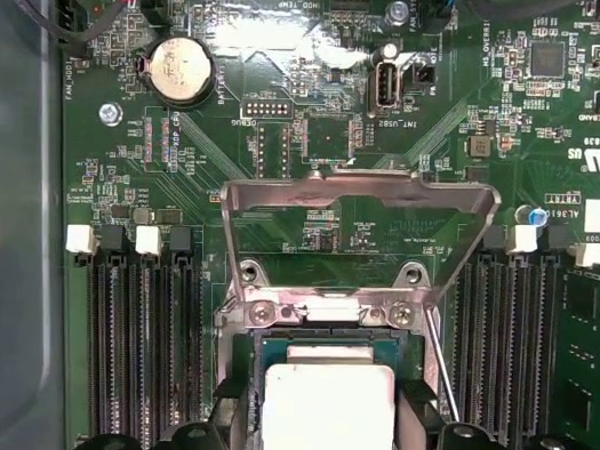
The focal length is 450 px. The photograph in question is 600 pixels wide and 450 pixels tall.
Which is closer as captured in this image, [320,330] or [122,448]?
[122,448]

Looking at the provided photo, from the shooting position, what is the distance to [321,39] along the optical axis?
0.151 metres

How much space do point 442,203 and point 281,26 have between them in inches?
3.17

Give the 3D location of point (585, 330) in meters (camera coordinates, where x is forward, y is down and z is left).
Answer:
(0.140, 0.033, -0.089)

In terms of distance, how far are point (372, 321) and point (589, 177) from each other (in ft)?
0.297

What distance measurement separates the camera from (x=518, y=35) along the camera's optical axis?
0.502ft

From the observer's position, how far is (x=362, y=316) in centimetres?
15.4

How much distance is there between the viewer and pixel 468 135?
0.154 metres

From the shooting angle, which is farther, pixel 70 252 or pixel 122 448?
pixel 70 252

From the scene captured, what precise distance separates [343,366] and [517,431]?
0.069 metres

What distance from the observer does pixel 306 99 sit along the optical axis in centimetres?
15.2

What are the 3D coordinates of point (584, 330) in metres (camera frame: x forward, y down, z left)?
(0.141, 0.033, -0.089)

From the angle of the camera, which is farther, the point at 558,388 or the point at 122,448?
the point at 558,388

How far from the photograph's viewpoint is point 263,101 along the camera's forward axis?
151 mm

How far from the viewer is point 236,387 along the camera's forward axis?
13.7 cm

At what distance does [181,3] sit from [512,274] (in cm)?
14.3

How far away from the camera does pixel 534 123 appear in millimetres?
155

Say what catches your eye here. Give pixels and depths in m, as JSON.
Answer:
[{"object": "cpu", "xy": [329, 415], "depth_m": 0.143}, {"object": "green motherboard", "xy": [305, 136], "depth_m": 0.152}, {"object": "raised metal load plate", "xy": [358, 205], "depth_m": 0.154}]
